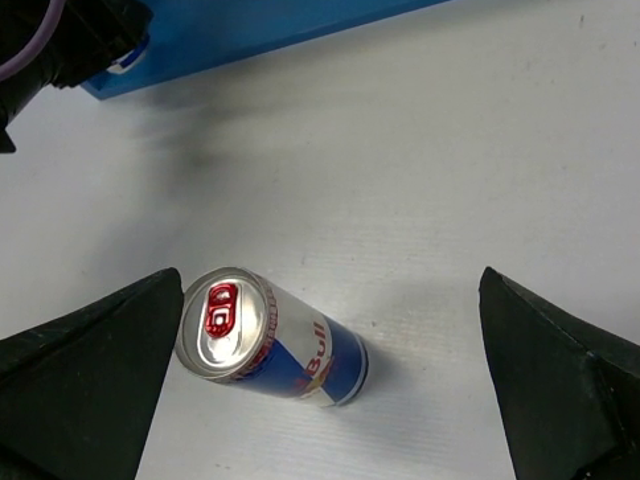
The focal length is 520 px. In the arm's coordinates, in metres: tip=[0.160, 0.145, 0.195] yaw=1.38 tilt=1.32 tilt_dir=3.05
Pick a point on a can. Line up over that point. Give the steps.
Can: pixel (249, 336)
Spot straight below the gripper: (460, 376)
Gap right in the picture ≈ -0.066 m
Gap up in the picture ≈ 0.003 m
Picture right, in the arm's axes = (cos(yaw), sin(yaw)) = (cos(1.38), sin(1.38)) = (0.190, 0.982)
Picture up, in the arm's axes = (-sin(yaw), cos(yaw)) = (-0.982, 0.190)
Move = gap right · picture right + gap up · picture up = -0.066 · (0.190, 0.982) + 0.003 · (-0.982, 0.190) = (-0.015, -0.064) m
Goal = tip + move = (0.160, 0.145) + (-0.015, -0.064) = (0.145, 0.081) m
Length of the move = √((-0.015)² + (-0.064)²) = 0.066 m
Already lined up (within 0.02 m)? 0.066 ≥ 0.02, so no
